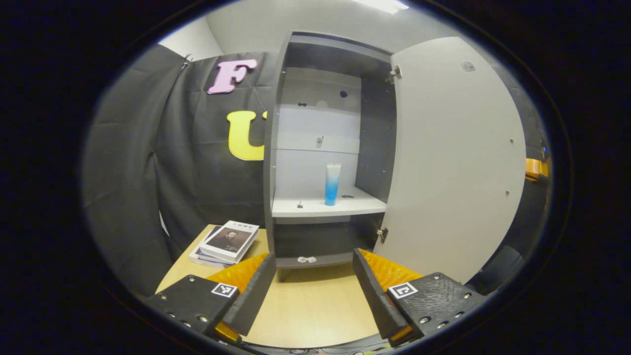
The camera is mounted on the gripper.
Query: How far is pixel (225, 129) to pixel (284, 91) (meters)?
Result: About 0.409 m.
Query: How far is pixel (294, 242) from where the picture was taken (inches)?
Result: About 21.6 in.
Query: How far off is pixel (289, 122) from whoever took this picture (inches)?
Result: About 24.5 in.
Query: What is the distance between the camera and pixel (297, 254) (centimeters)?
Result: About 47.7 cm.
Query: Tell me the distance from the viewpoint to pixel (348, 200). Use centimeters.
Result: About 52.0 cm.
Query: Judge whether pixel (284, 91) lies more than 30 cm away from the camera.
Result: Yep.
